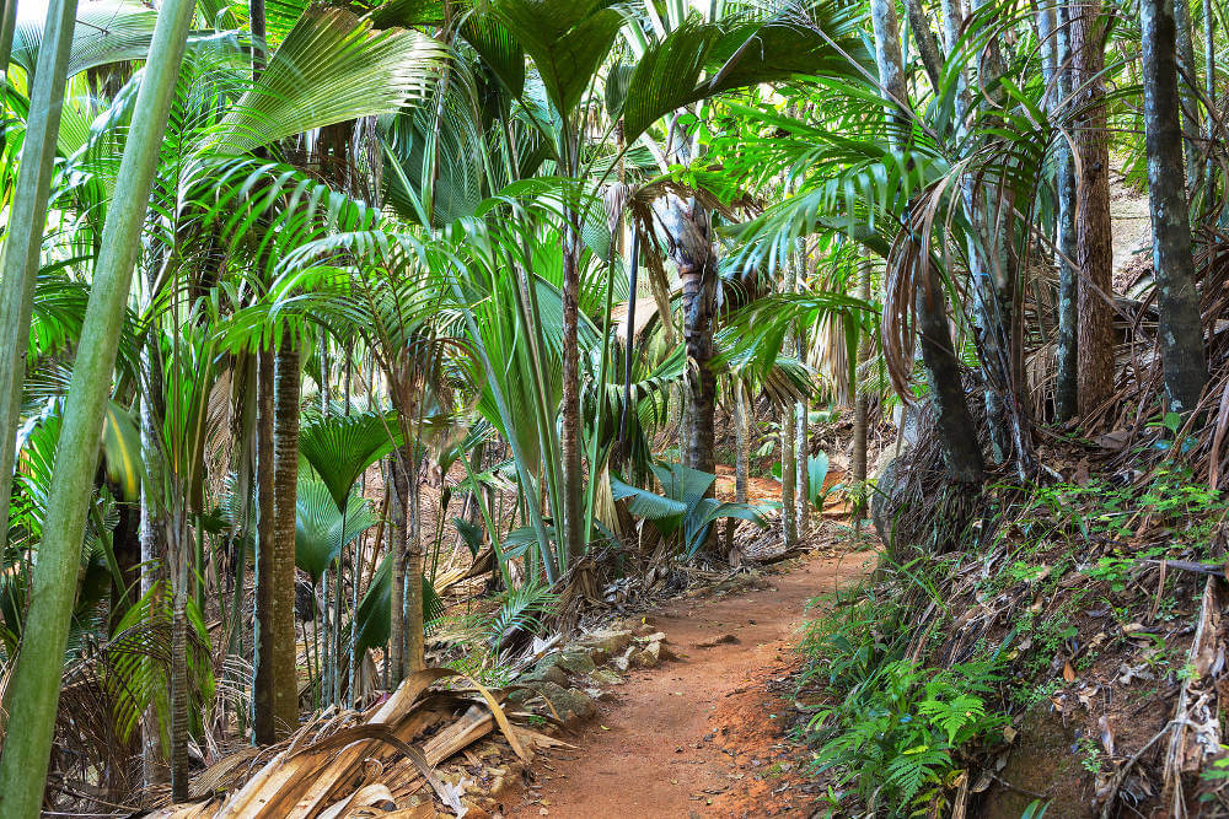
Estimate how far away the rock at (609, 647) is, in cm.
427.0
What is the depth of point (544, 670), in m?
3.627
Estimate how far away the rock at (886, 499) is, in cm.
367.4
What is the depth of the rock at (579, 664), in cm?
390.6
